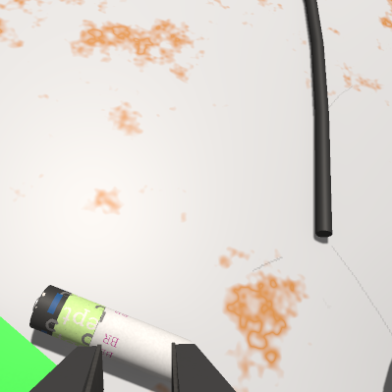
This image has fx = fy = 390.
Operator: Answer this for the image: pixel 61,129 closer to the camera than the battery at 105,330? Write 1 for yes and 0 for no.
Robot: 0
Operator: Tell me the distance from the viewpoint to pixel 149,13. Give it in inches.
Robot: about 8.3 in
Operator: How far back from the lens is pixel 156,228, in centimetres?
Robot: about 15.4 cm
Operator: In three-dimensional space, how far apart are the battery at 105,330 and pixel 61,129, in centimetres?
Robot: about 8.8 cm
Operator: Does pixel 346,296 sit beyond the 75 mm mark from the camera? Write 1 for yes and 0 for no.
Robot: 1
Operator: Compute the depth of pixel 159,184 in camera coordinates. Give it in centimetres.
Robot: about 16.3 cm
